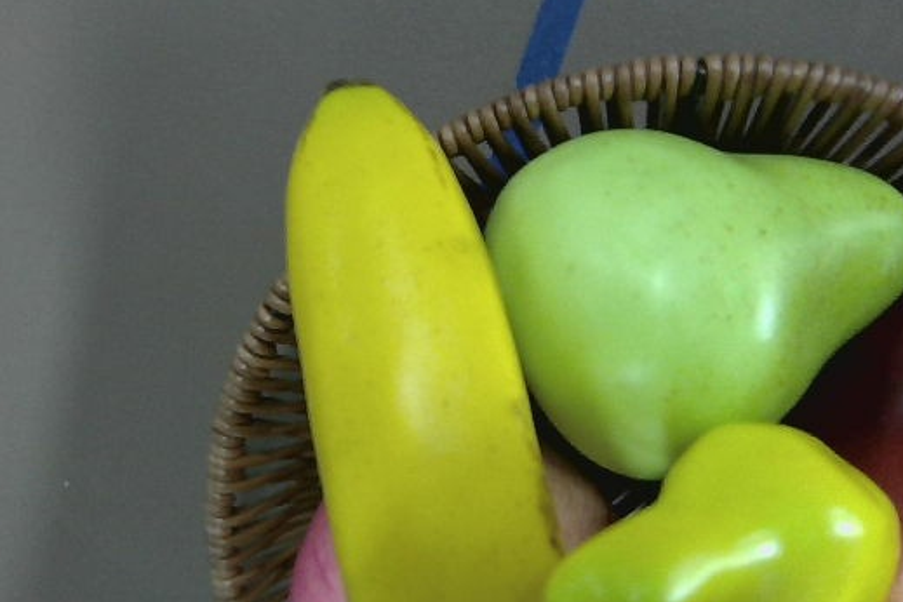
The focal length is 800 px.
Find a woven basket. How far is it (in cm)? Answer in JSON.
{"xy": [736, 103], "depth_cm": 17.8}
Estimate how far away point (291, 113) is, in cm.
23.0
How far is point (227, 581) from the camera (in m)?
0.20
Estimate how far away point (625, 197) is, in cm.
15.3
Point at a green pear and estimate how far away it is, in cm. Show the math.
Position in the image: (682, 279)
Endpoints: (641, 131), (780, 417)
Apparent span = sqrt((780 - 641)^2 + (417 - 131)^2) = 318 px
Physical span: about 6.2 cm
Depth = focal length * physical span / apparent span = 800 * 6.2 / 318 = 15.6 cm
